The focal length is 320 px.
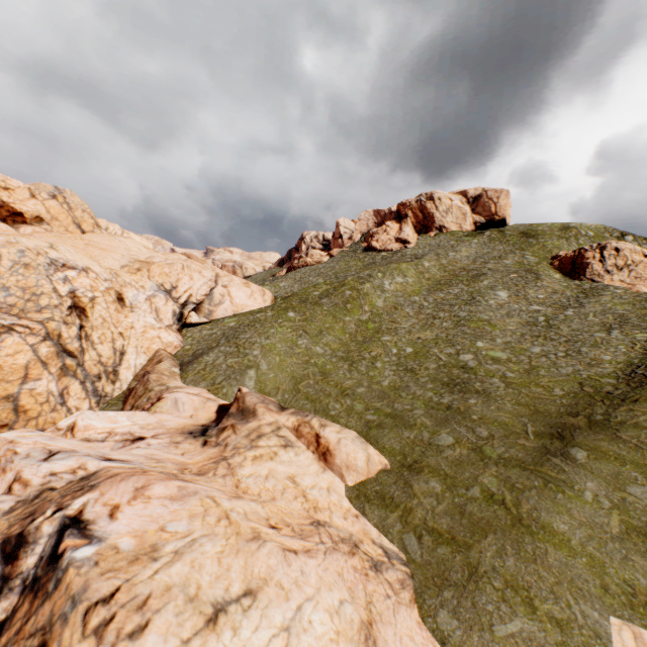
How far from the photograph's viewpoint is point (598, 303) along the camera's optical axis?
37.7 meters

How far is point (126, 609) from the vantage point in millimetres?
6660

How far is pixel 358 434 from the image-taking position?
22.0 m

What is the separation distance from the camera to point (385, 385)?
28.2 metres

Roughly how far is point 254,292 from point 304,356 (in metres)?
19.3

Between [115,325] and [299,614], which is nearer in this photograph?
[299,614]

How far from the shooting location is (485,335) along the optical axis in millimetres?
34531

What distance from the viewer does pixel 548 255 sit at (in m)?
57.7

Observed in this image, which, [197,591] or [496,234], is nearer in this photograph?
[197,591]

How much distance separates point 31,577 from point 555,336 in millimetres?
39133

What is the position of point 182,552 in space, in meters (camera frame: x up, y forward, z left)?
(-5.71, 8.07, 3.52)

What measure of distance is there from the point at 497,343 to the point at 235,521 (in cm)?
3083

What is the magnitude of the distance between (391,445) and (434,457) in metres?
2.71

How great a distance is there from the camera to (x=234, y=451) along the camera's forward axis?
1639 centimetres

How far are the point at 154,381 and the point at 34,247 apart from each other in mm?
13543

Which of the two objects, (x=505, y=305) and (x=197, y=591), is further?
(x=505, y=305)

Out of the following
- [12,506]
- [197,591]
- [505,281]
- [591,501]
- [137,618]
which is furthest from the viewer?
[505,281]

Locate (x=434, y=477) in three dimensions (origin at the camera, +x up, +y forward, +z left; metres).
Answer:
(-8.01, 16.81, -5.75)

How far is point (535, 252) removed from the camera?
5975 cm

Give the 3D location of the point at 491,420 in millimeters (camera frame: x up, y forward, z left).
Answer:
(-6309, 21141, -11000)

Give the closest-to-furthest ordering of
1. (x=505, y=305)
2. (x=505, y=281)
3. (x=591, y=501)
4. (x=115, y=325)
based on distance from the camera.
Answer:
(x=591, y=501) < (x=115, y=325) < (x=505, y=305) < (x=505, y=281)

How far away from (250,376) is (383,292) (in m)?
25.1

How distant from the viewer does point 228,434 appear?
58.9 feet
